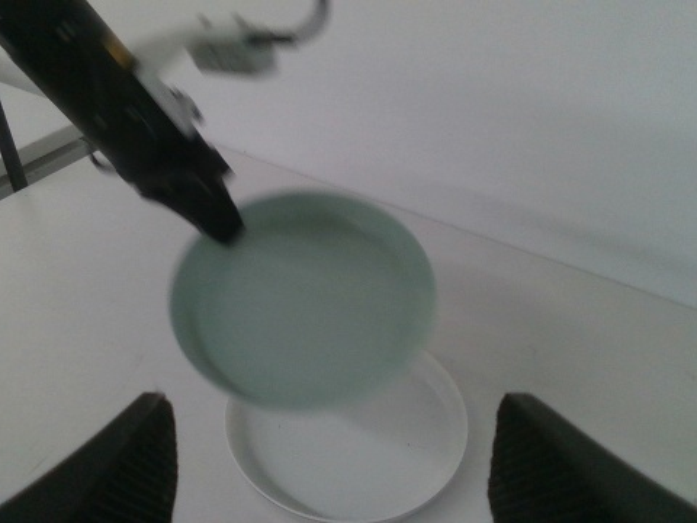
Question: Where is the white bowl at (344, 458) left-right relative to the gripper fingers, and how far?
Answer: Right by 2.7 cm

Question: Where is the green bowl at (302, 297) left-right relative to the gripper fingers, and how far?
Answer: Left by 0.5 cm

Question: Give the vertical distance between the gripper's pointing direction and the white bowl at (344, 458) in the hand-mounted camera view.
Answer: Down by 23.2 cm

